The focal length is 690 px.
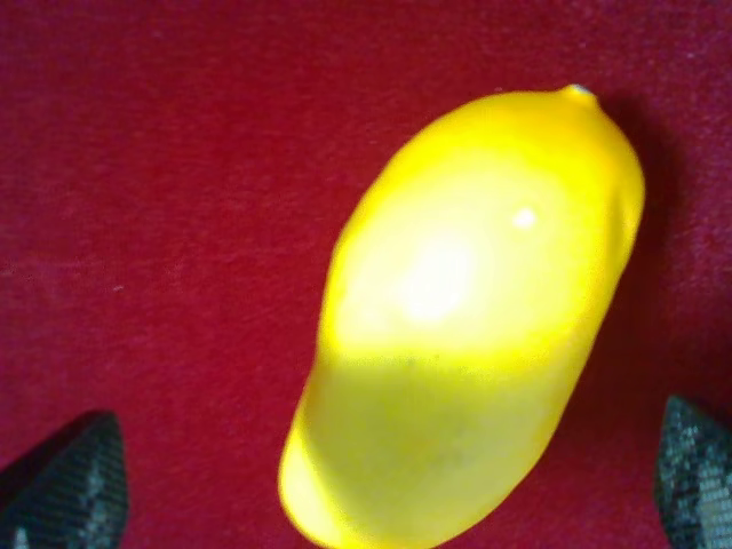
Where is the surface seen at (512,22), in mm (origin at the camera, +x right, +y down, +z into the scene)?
(36, -62, 167)

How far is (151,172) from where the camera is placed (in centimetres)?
18.8

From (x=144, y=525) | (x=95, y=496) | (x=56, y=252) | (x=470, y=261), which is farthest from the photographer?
(x=144, y=525)

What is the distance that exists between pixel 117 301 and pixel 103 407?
0.034 metres

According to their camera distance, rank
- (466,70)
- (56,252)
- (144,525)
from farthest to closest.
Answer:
(144,525) → (56,252) → (466,70)

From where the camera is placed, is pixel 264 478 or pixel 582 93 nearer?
pixel 582 93

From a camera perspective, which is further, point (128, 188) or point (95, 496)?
point (128, 188)

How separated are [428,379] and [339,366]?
0.021 metres

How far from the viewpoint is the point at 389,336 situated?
140 millimetres

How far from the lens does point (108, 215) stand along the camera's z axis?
19.3 cm

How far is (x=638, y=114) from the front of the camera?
171 millimetres

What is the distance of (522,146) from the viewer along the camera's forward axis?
13.0cm

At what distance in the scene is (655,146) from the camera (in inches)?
6.82

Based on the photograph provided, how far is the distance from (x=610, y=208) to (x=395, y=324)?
0.047 metres

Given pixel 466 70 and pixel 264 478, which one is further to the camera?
pixel 264 478

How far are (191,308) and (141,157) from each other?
0.145 ft

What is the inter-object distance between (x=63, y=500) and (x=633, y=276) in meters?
0.147

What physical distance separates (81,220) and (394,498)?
0.378 ft

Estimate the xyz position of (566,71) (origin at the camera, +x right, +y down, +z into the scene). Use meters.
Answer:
(0.050, -0.051, 0.170)

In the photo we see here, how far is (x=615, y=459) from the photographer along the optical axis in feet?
0.661

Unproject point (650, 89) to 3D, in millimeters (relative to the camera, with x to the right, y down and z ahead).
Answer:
(70, -46, 169)

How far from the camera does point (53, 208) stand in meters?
0.194

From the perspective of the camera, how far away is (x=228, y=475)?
0.216 m
